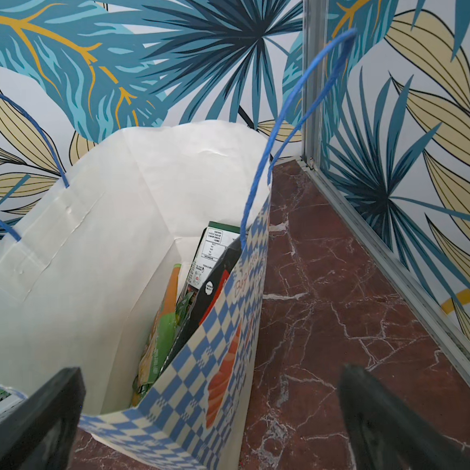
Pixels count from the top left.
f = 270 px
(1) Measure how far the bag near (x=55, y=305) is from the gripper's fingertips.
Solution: The bag near (x=55, y=305) is 0.250 m away.
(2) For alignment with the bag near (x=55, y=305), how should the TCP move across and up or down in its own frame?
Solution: The gripper should go 0.162 m to the left and 0.111 m down.
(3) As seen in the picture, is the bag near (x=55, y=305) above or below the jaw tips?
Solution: In the picture, the bag near (x=55, y=305) is above the jaw tips.
